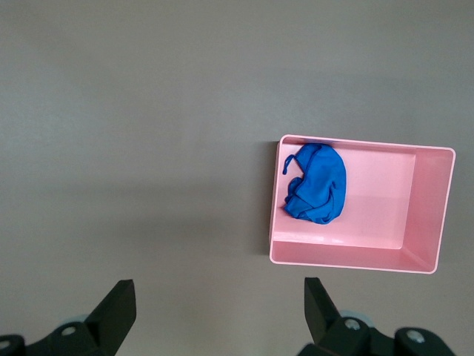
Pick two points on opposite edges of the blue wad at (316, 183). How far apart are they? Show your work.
True span ≈ 11.6 cm
Edges: (289, 183), (346, 183)
Span in the image = 346 - 289 = 57 px
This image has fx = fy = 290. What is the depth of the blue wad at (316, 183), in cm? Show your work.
Distance from the camera = focal length · true span / span in the image = 290 · 11.6 / 57 = 59.0 cm
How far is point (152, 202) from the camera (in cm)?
63.6
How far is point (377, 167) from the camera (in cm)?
62.2
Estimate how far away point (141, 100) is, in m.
0.607
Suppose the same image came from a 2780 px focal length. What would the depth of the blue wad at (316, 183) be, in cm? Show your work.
Distance from the camera = focal length · true span / span in the image = 2780 · 11.6 / 57 = 565.8 cm
